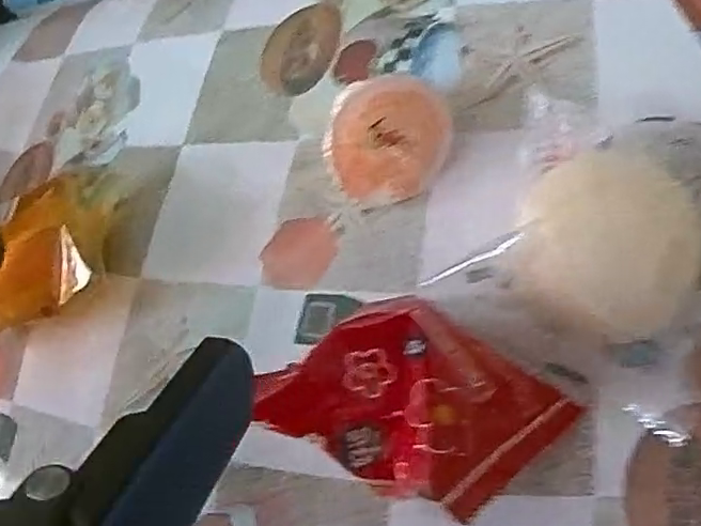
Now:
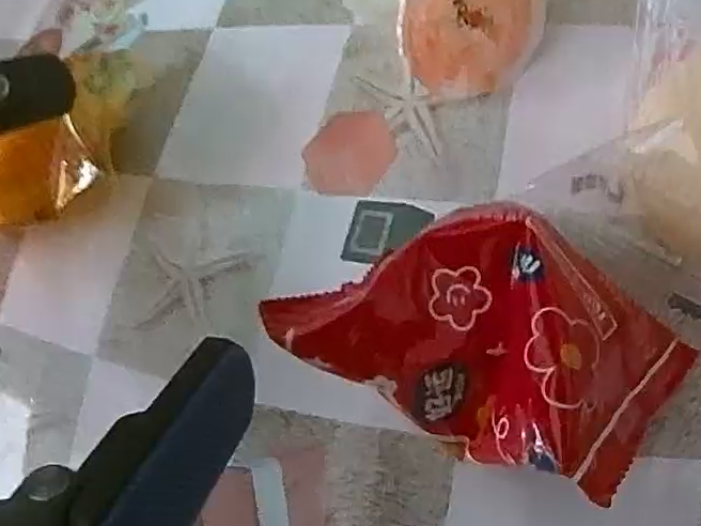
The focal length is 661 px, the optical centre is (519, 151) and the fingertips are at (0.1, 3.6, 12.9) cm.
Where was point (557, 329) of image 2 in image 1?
[435, 394]
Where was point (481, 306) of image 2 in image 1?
[386, 378]
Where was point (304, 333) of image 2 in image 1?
[259, 401]
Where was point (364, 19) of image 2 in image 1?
[308, 135]
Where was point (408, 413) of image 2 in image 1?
[340, 462]
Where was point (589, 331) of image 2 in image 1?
[462, 396]
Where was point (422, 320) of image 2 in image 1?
[342, 390]
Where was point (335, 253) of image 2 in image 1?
[289, 337]
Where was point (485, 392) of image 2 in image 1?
[396, 445]
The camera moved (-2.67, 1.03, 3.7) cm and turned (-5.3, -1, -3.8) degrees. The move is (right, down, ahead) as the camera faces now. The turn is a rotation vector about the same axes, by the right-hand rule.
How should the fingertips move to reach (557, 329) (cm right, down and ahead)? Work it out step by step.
In image 1: (435, 394)
Lens distortion: small
Corrected for the turn = (435, 394) rotated by (5.3, 1, 3.8) degrees = (435, 321)
Shift in x = 435 − 557 = -122 px
Pixels from centre = 435 − 519 = -84 px
Depth = (focal length × move right − pixels from centre × move ahead) / shift = (661 × (-2.67) − (-84) × 3.7) / (-122) = (-1764.87 − (-310.8)) / (-122) = -1454.07 / (-122) = 11.9 cm
Right of the camera = (x − centre x) × depth / focal length = (557 − 519) × 11.9 / 661 = 0.7 cm
Down from the camera = (y − centre y) × depth / focal length = (329 − 151) × 11.9 / 661 = 3.2 cm
Offset = (right, down, depth) − fingertips = (0.7, 3.2, 11.9) − (0.1, 3.6, 12.9) = (0.6, -0.4, -1.0) cm
Is that point where the fingertips would close? yes
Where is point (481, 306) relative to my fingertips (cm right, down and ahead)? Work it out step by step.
In image 1: (386, 378)
Lens distortion: too large to triangulate
Estimated depth ≈ 12.7 cm
Right of the camera = (x − centre x) × depth / focal length = (481 − 519) × 12.7 / 661 = -0.7 cm
Down from the camera = (y − centre y) × depth / focal length = (306 − 151) × 12.7 / 661 = 3.0 cm
Offset = (right, down, depth) − fingertips = (-0.7, 3.0, 12.7) − (0.1, 3.6, 12.9) = (-0.8, -0.6, -0.2) cm
Is that point where the fingertips would close? yes
